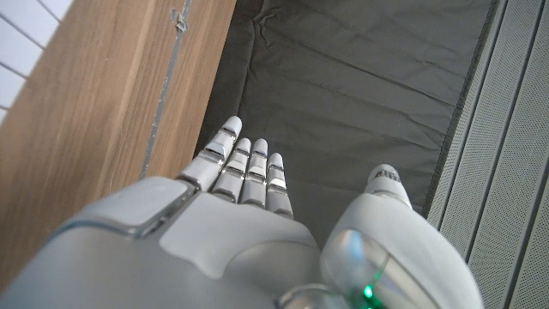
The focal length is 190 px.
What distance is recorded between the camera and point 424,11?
0.65 m

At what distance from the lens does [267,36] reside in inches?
22.35

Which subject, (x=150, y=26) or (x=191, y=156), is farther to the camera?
(x=191, y=156)

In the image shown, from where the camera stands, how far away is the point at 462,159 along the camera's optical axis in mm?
1280

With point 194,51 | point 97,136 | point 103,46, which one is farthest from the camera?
point 194,51

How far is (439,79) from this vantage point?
2.235ft

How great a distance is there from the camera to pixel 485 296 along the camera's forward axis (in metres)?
1.01

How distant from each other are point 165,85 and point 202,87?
183 millimetres

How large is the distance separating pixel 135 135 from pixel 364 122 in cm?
63.3

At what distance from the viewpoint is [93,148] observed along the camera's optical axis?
0.19 m

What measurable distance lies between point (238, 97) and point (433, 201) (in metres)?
0.80

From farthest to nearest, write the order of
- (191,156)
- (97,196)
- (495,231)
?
(495,231)
(191,156)
(97,196)

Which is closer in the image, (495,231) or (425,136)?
(425,136)

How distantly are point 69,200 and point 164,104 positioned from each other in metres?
0.17

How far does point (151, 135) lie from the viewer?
0.29 m

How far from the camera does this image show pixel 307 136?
0.62 metres

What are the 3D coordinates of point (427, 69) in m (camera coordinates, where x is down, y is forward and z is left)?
(-0.299, 0.670, -0.526)

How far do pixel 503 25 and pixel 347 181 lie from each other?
5.344 ft

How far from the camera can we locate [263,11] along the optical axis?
0.56 m

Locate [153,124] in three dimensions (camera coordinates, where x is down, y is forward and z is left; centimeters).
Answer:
(-5.3, 29.2, 19.0)

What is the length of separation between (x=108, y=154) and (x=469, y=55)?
1.06 metres

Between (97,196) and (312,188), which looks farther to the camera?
(312,188)

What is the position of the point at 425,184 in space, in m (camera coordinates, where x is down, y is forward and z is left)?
(0.083, 0.724, -0.562)
